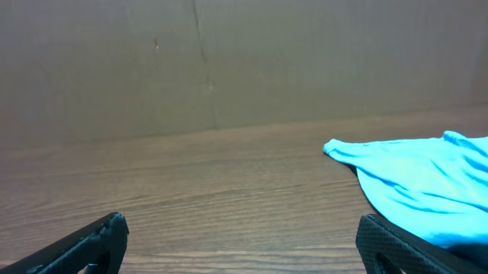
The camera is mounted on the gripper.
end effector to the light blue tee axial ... 0.235 m
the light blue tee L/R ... right
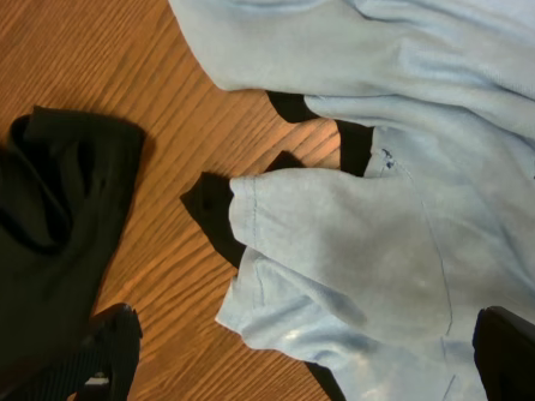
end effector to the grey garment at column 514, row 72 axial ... 0.110 m
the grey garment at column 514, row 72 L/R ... right
